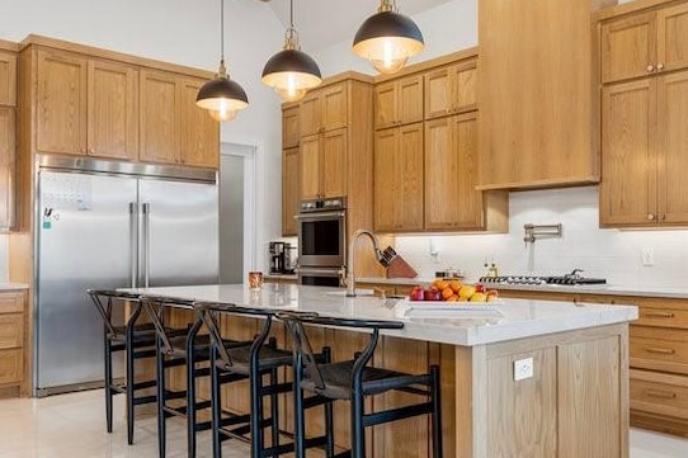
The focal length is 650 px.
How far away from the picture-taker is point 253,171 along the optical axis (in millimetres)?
7306

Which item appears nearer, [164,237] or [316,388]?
[316,388]

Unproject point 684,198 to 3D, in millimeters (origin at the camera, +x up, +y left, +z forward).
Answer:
(197, -2208, 4241)

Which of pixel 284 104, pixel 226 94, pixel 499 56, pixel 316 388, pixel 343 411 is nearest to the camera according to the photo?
pixel 316 388

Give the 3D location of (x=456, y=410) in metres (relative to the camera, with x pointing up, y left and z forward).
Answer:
(-0.66, -0.41, 2.37)

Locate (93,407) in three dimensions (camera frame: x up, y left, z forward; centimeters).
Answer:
(-131, 184, 473)

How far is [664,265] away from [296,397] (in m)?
3.24

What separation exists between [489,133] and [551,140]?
22.1 inches

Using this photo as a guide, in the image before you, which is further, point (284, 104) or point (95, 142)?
point (284, 104)

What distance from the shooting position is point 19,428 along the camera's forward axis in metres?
4.19

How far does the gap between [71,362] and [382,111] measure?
3613 mm

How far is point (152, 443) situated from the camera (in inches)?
151

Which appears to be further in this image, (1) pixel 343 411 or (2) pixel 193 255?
(2) pixel 193 255

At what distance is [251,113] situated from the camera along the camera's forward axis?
7248mm

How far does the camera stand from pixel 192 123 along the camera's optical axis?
243 inches

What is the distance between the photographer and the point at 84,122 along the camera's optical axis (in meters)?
5.43

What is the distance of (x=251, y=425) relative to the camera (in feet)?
9.32

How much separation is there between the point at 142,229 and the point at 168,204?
341 millimetres

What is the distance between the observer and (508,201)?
5.67 m

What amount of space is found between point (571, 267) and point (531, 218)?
1.79 feet

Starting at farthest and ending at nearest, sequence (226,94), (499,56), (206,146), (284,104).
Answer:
(284,104), (206,146), (499,56), (226,94)

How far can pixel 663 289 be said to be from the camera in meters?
4.18

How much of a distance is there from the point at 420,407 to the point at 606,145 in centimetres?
300
